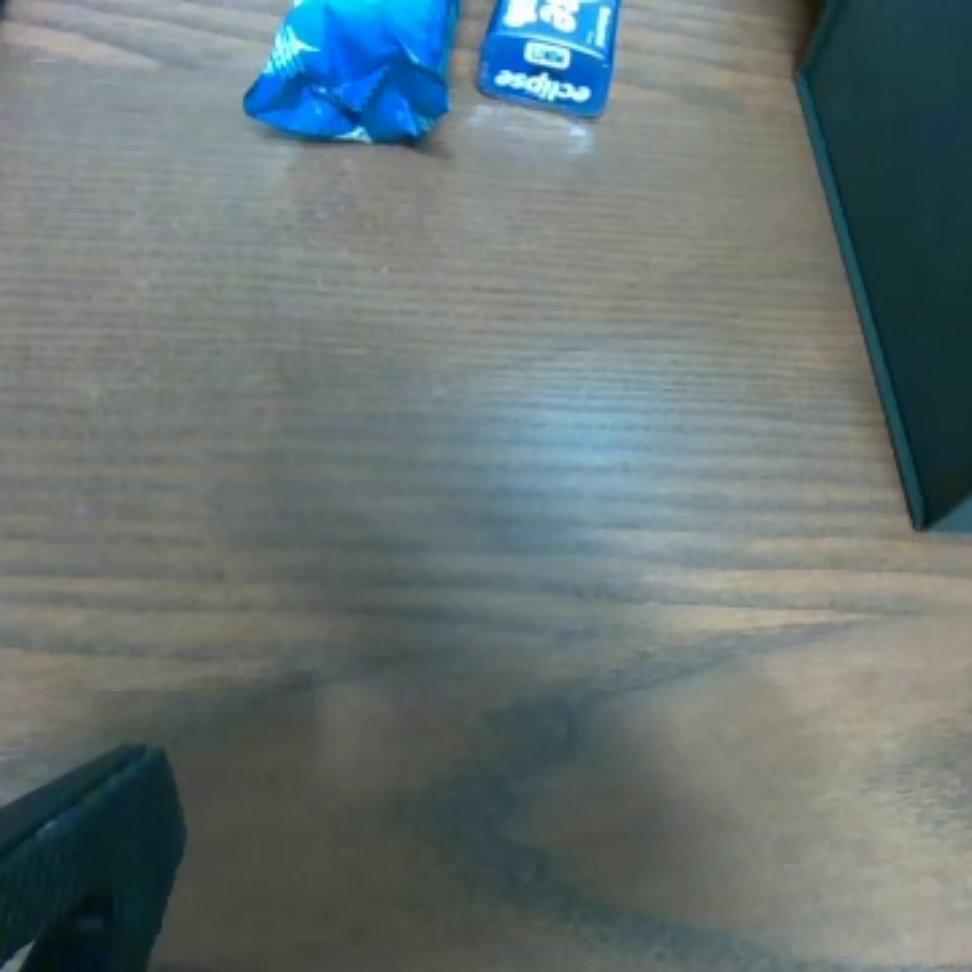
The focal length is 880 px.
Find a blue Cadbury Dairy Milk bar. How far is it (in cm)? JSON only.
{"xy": [533, 76], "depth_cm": 26.7}
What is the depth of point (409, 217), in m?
0.24
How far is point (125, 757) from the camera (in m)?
0.09
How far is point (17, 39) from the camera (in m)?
0.25
